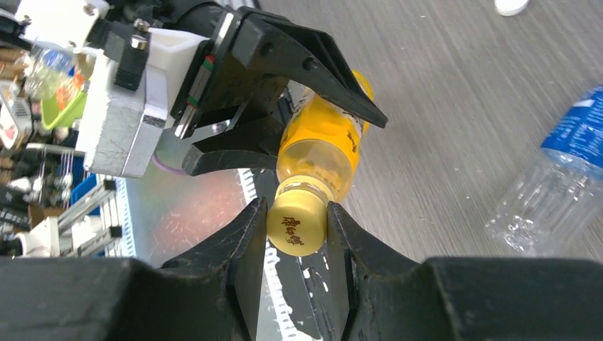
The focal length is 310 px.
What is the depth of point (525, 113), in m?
0.329
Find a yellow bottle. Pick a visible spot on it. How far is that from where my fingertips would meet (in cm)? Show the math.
Where the fingertips would meet: at (296, 206), depth ≈ 14.9 cm
Yellow bottle: at (319, 156), depth ≈ 17.1 cm
Forward = object depth - fingertip depth = 17.1 - 14.9 = 2.2 cm
Right of the fingertips ≈ 1.2 cm
Down from the fingertips ≈ -2.5 cm
Total distance = sqrt(forward^2 + right^2 + down^2) = sqrt(2.2^2 + 1.2^2 + (-2.5)^2) = 3.5 cm
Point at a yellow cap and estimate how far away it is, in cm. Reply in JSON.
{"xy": [296, 222], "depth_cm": 13.8}
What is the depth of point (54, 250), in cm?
79.5
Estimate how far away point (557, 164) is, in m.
0.271
